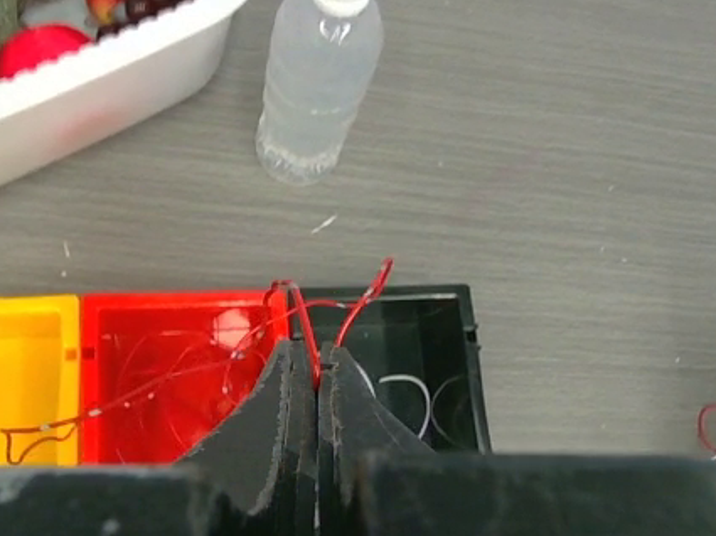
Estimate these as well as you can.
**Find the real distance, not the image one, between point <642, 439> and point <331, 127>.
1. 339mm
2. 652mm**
1.

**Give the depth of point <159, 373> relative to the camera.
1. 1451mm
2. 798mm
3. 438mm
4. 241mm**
3.

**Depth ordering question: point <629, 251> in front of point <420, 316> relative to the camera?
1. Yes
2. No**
2.

